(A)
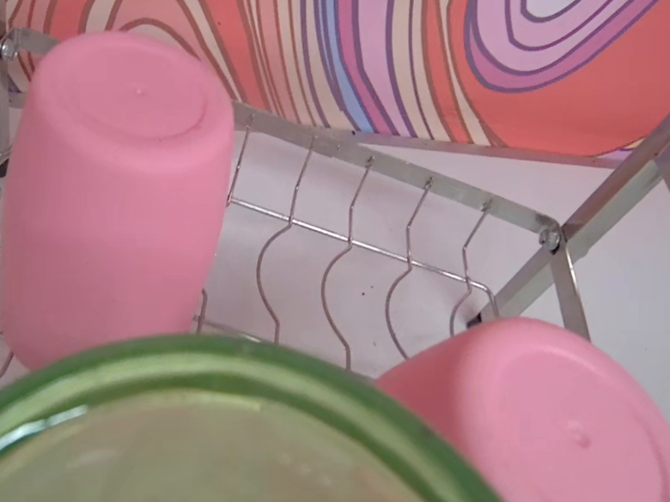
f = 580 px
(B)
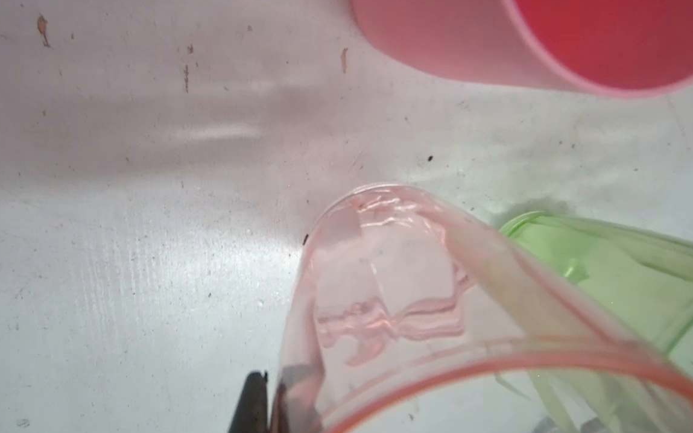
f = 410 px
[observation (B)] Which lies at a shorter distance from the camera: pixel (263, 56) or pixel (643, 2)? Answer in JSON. {"value": "pixel (643, 2)"}
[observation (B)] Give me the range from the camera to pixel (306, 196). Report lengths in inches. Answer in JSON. {"value_in": 7.4}
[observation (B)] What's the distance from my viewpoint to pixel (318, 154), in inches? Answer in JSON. {"value_in": 7.2}
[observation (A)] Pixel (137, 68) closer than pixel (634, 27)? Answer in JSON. {"value": true}
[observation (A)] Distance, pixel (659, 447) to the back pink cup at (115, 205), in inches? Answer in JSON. {"value_in": 5.5}
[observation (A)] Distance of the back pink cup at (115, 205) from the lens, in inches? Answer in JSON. {"value_in": 5.7}
